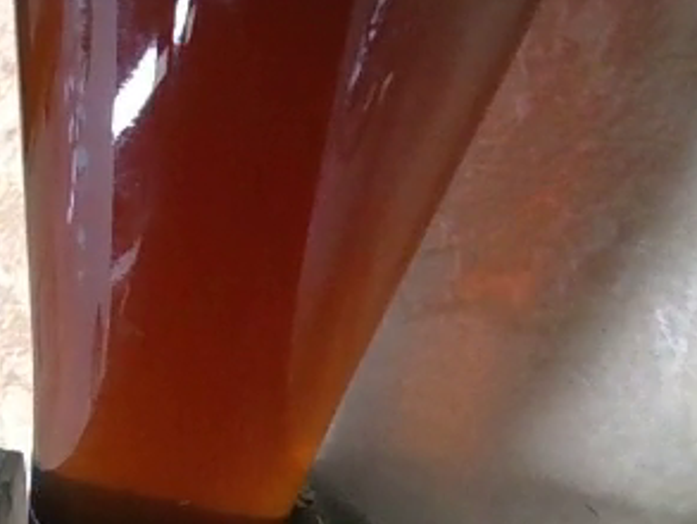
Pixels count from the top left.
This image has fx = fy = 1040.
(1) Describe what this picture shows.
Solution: A close-up of a glossy, see-through reddish-amber object that narrows toward a dark base, next to a dull grey surface with faint orange reflections.
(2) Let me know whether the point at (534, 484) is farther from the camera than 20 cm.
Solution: no
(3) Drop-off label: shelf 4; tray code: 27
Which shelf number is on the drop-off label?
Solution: Shelf 4
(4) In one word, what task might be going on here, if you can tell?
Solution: Unclear
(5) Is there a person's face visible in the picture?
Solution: No, there isn't.
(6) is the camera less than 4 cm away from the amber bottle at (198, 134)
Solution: no
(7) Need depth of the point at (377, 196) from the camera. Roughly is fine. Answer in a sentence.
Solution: The camera's distance to the point at (377, 196) comes out to 9 cm.
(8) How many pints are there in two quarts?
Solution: Four pints
